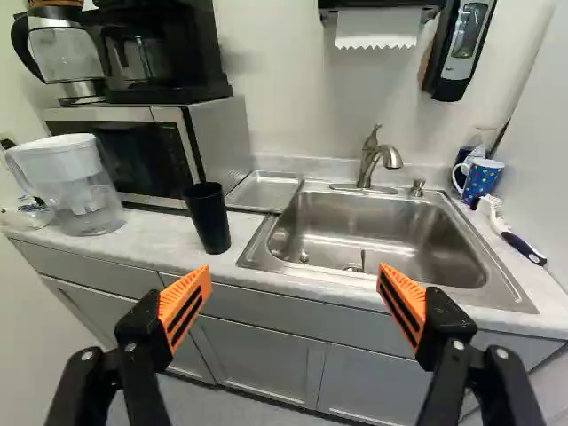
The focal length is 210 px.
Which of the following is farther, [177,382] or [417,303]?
[177,382]

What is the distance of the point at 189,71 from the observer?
595mm

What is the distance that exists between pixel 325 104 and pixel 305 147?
182mm

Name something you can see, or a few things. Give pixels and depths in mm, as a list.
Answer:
- black cup (209, 223): 490 mm
- pale counter (161, 248): 569 mm
- coffee maker (155, 49): 572 mm
- smooth steel sink (373, 232): 868 mm
- tray (264, 192): 837 mm

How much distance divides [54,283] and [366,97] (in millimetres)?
1353

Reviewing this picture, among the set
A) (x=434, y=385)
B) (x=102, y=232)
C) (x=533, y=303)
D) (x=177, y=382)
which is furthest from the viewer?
(x=177, y=382)

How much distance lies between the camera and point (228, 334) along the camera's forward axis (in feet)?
2.231

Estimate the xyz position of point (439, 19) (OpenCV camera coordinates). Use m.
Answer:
(0.431, -0.598, 0.596)

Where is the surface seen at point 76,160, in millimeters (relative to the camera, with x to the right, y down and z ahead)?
(-530, -154, 503)

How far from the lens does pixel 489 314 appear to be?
40.0 centimetres

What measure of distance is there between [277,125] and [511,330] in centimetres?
93.0

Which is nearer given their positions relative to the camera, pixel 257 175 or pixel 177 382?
pixel 257 175

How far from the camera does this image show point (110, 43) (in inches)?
20.88

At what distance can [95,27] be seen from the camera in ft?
1.664

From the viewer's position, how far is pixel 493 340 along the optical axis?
0.422m

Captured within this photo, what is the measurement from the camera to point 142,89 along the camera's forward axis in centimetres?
54.3

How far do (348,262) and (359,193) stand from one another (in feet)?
0.894

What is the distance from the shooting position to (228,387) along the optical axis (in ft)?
3.353
